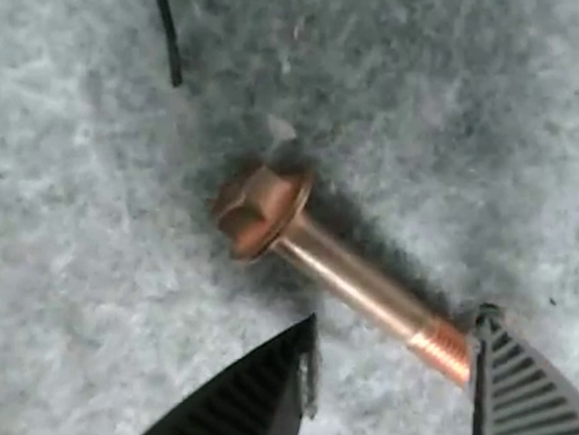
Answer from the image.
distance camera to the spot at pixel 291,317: 12.3 centimeters.
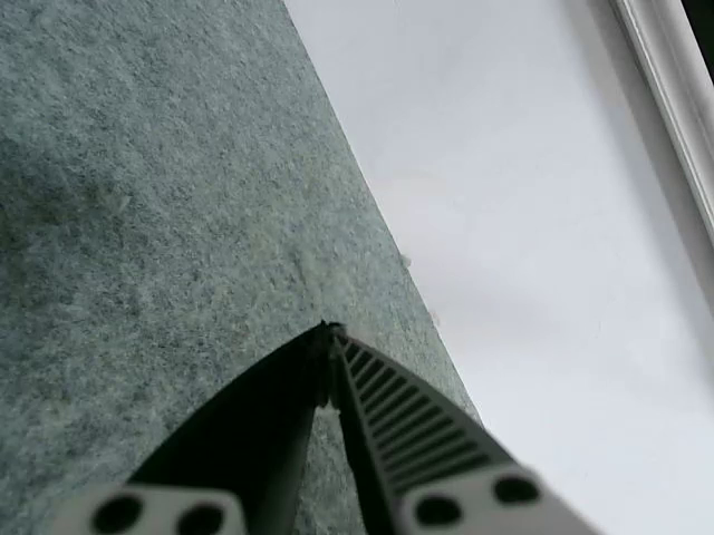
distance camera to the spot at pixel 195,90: 29.0 centimeters.
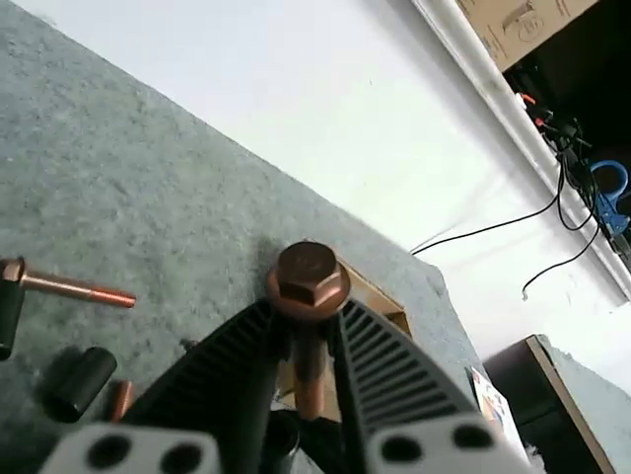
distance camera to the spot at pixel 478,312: 99.5 centimeters.
